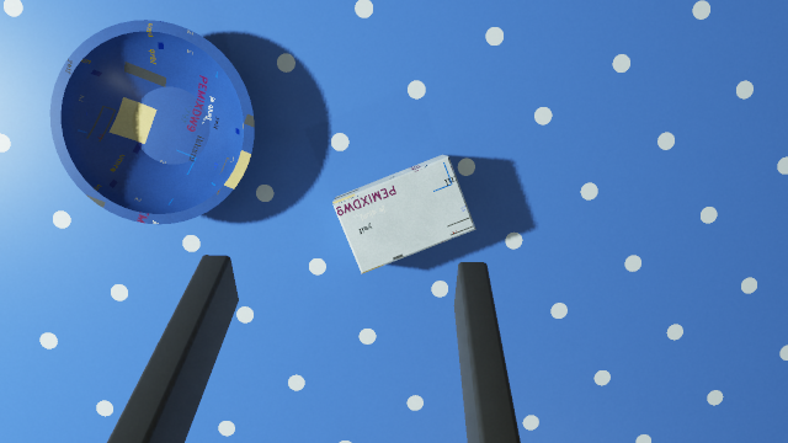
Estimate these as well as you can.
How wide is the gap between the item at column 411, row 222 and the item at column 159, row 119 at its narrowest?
1.5 in
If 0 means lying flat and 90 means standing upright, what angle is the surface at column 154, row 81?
34°
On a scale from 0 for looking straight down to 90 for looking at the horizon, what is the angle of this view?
9°
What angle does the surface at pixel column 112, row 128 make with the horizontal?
37°
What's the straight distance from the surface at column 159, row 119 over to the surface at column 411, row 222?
4.8 in
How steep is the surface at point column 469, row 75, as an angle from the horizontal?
0°
